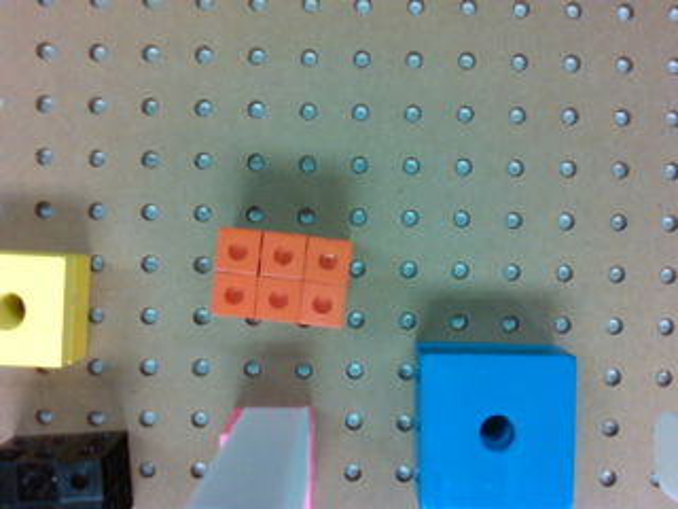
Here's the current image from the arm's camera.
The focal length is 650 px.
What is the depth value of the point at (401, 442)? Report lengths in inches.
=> 12.7 inches
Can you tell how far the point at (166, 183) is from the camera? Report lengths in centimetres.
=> 31.7 centimetres
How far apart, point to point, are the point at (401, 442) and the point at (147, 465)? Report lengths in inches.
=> 5.0 inches
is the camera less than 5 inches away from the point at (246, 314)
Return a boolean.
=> false
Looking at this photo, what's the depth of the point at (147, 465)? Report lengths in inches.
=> 12.8 inches
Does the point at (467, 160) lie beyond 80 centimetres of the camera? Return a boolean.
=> false
